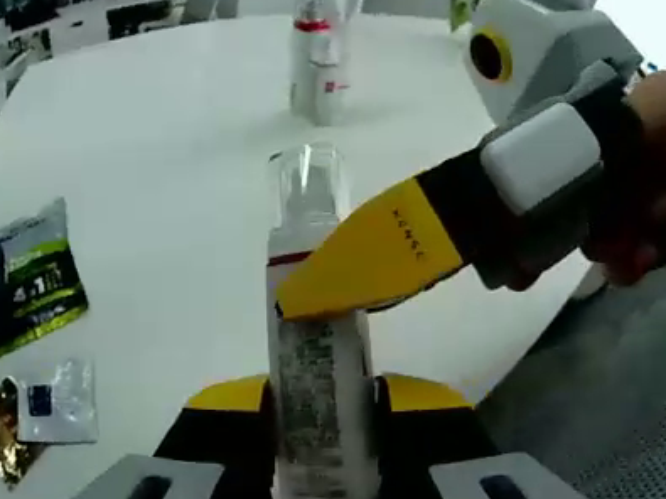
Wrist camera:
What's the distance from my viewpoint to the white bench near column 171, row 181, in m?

0.330 m, roughly.

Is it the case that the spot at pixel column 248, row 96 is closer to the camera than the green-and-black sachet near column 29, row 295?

No

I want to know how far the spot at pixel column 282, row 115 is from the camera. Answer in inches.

The camera is 17.6 in from the spot at pixel column 282, row 115.

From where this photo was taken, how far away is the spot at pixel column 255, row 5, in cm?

Around 235.4 cm.

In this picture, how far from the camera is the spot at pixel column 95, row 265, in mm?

The depth is 245 mm.

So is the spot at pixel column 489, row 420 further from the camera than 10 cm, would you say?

Yes

